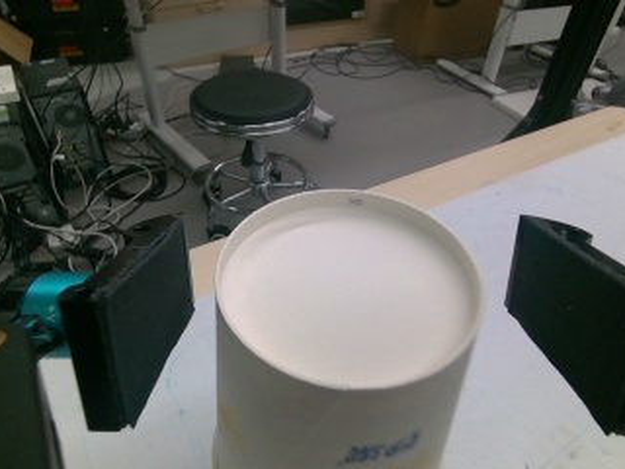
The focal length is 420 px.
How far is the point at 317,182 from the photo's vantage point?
1524 mm

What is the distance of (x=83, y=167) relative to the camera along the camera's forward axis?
1.423 metres

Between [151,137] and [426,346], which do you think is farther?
[151,137]

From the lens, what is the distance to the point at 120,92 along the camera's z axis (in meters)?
2.023

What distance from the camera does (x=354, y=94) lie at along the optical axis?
2.105m

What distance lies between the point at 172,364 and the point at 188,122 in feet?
5.704

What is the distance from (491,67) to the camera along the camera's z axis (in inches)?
82.14

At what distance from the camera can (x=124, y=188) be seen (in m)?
1.482

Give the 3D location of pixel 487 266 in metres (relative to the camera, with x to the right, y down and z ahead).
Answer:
(0.143, 0.026, 0.347)

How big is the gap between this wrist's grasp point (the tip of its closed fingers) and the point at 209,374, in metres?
0.189

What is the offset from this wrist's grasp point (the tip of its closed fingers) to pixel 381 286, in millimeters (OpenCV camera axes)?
(4, 5, -25)

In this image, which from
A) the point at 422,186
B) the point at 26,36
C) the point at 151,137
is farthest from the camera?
the point at 26,36

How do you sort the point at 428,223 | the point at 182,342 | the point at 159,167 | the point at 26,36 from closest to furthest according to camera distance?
the point at 428,223
the point at 182,342
the point at 159,167
the point at 26,36

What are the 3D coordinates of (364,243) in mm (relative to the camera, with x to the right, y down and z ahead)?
(12, 2, 97)

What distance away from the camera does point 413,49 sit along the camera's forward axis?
2411 millimetres

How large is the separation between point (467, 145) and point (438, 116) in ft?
0.857

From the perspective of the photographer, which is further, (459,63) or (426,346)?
(459,63)

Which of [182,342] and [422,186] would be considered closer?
[182,342]

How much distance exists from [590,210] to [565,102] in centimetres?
105.6

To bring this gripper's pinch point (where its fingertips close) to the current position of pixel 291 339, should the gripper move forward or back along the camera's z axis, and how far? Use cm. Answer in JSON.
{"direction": "back", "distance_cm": 3.5}

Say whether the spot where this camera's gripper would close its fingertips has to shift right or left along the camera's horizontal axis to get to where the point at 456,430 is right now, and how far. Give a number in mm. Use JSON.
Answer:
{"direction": "right", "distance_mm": 73}

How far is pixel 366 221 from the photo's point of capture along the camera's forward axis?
0.103 m

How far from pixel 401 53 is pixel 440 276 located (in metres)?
2.730

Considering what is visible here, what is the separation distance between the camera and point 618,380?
0.070 metres

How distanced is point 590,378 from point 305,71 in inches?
94.67

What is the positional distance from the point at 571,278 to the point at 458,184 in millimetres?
396

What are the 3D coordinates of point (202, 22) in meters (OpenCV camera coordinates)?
(-0.420, -0.807, 1.599)
